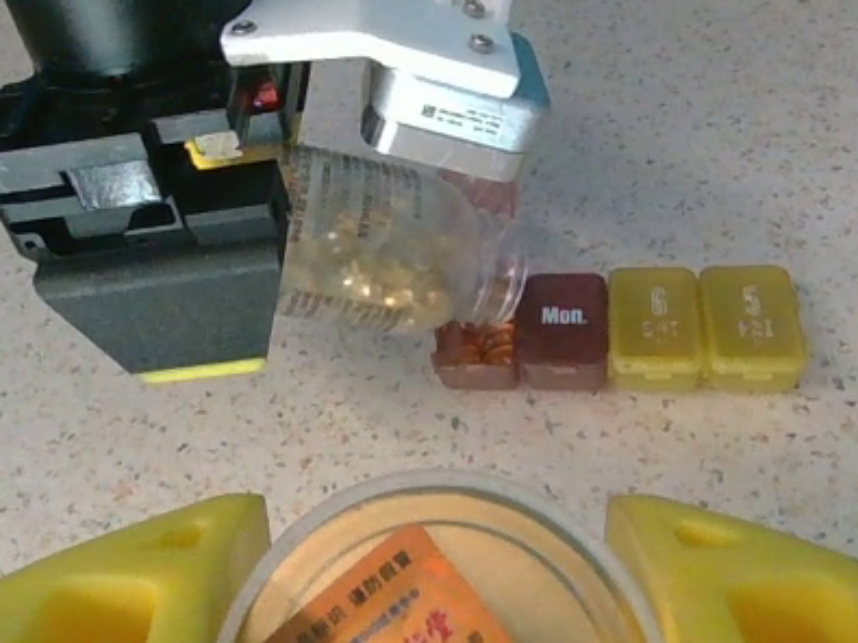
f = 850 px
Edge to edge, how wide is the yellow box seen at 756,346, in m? 0.029 m.
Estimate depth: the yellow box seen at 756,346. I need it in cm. 25.8 cm.
